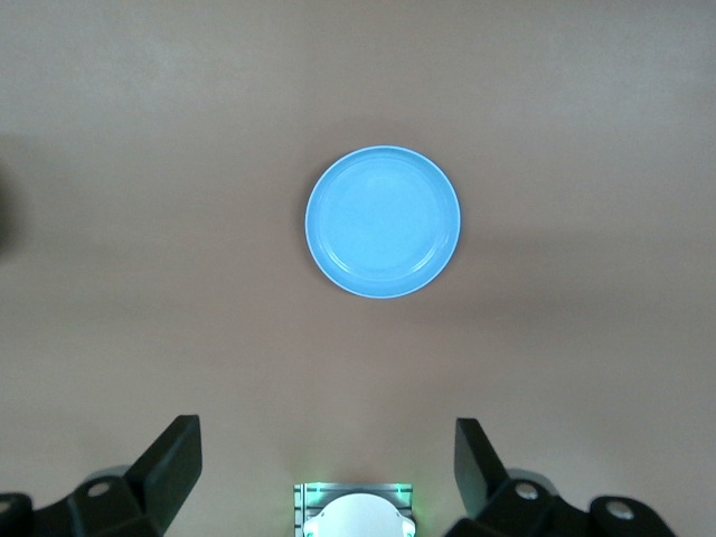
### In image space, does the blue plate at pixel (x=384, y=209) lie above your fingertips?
Yes

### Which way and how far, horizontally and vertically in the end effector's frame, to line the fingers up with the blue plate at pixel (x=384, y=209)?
1.8 in to the right, 3.6 in up

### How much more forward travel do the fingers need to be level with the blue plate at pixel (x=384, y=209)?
Approx. 16.2 in

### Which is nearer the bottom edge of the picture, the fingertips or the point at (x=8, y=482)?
The point at (x=8, y=482)

